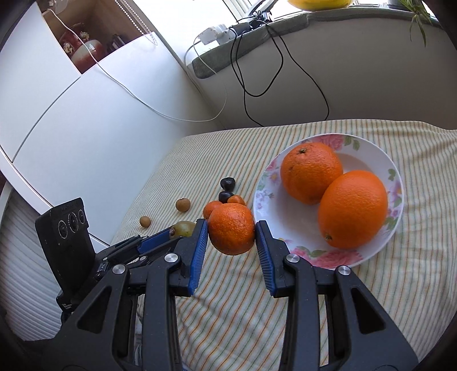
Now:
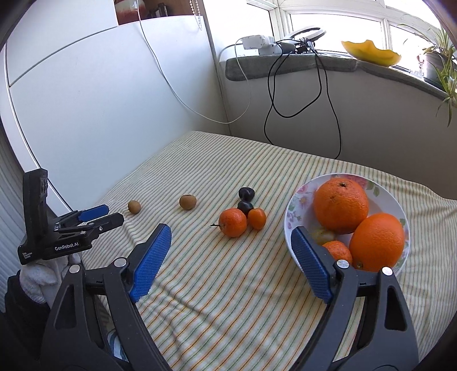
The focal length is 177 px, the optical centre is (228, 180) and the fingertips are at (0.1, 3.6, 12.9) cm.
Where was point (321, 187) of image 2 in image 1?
[283, 159]
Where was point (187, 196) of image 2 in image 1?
[181, 200]
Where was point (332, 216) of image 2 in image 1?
[296, 188]
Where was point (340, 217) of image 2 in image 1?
[303, 187]
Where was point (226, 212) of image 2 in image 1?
[207, 206]
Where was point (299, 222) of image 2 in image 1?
[271, 199]
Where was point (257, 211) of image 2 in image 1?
[234, 199]
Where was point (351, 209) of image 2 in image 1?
[312, 176]
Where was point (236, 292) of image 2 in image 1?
[225, 276]
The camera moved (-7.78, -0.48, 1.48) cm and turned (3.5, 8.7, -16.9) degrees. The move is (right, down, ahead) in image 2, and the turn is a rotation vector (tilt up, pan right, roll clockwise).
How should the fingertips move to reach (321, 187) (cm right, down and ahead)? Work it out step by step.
Same point in image 1: (283, 159)
Lens distortion: too large to triangulate
Depth ~ 19.6 cm
Right of the camera ~ 11.4 cm
Down from the camera ~ 0.8 cm
From the fingertips = (right, down, depth) - fingertips = (11.4, 0.8, 19.6) - (0.1, 3.6, 12.9) = (11.3, -2.8, 6.7) cm
Between the fingers? no
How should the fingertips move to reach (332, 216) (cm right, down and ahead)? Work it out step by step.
Same point in image 1: (296, 188)
Lens distortion: too large to triangulate
Depth ~ 16.8 cm
Right of the camera ~ 11.4 cm
Down from the camera ~ 3.9 cm
From the fingertips = (right, down, depth) - fingertips = (11.4, 3.9, 16.8) - (0.1, 3.6, 12.9) = (11.3, 0.3, 3.9) cm
Between the fingers? no
